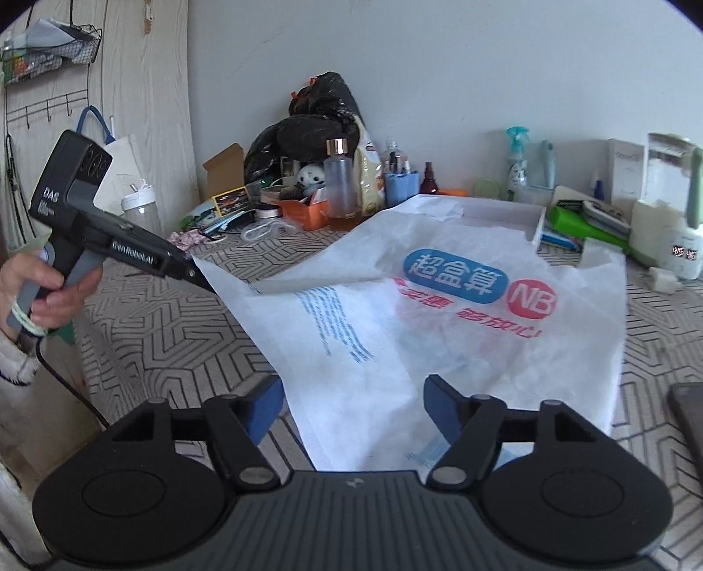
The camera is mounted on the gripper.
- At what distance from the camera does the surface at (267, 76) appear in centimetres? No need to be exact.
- 82cm or so.
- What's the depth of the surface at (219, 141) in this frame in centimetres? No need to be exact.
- 103cm, roughly.
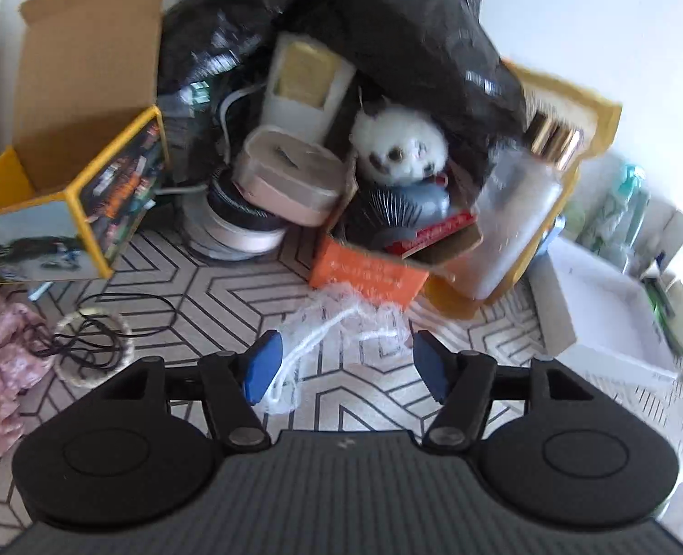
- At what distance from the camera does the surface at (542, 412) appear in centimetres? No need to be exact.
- 6cm or so.
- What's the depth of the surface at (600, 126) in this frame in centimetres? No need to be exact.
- 20cm, roughly.
